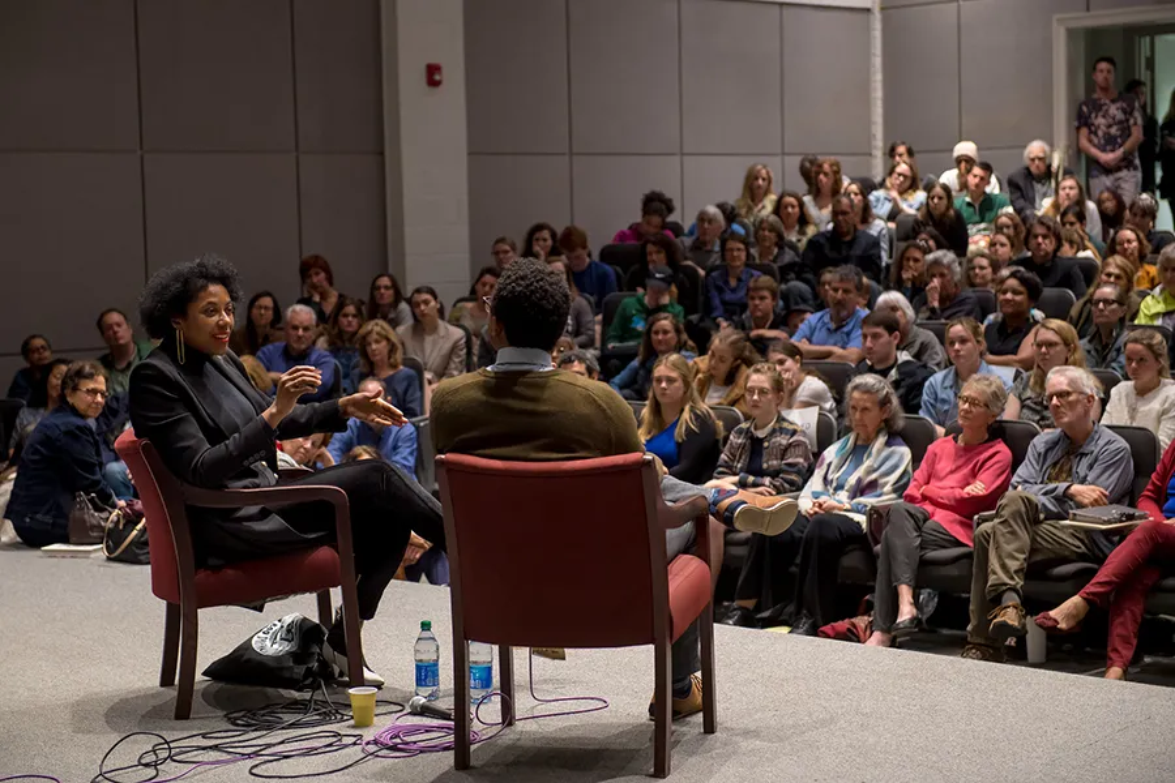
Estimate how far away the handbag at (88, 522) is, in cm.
693.4
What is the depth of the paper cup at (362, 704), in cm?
399.2
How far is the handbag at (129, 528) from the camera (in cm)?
652.3
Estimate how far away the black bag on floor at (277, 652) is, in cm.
428.5
